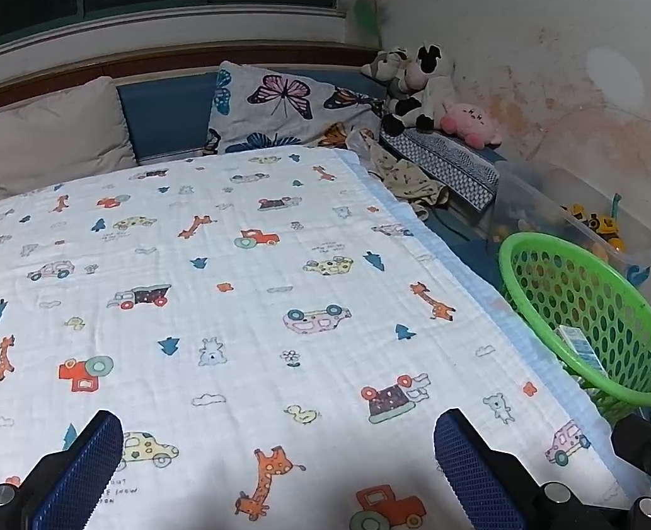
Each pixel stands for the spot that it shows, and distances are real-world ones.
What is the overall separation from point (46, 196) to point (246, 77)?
862 millimetres

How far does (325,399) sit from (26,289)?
30.1 cm

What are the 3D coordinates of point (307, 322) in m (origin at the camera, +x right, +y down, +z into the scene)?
(-0.014, 0.045, 0.302)

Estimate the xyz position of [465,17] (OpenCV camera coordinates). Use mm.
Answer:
(544, -919, 1165)

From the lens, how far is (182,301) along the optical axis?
0.306m

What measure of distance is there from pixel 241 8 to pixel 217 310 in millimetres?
1929

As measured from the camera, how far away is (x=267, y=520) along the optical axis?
172mm

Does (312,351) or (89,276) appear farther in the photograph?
(89,276)

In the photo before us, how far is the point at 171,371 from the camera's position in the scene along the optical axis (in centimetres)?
24.6

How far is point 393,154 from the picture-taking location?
4.538 feet

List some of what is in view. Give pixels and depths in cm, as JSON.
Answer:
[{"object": "printed blanket", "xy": [227, 330], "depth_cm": 28.6}, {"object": "basket", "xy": [529, 279], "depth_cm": 48.0}, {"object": "bed", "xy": [214, 279], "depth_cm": 33.4}]

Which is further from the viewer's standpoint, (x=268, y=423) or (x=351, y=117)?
(x=351, y=117)

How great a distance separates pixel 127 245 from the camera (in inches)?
14.42

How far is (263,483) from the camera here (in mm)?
190

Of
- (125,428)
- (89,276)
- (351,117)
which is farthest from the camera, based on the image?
(351,117)

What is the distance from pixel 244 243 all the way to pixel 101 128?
0.908 meters

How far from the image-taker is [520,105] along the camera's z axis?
108.7cm

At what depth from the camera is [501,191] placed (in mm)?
914
